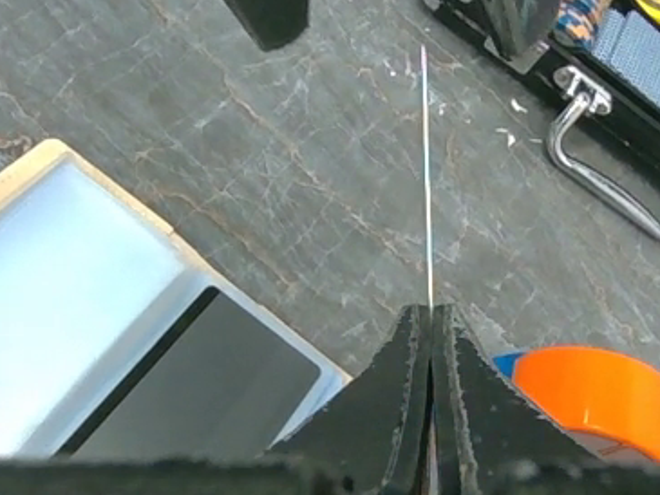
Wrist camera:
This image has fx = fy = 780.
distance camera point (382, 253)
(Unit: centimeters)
About 34.6 cm.
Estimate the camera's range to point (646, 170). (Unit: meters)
0.434 m.
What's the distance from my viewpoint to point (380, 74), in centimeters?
39.0 cm, roughly.
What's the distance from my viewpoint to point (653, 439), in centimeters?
Roughly 26.4 cm.
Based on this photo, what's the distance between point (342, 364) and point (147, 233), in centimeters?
Somewhere around 9.0 cm.
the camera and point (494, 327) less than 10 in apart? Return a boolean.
false
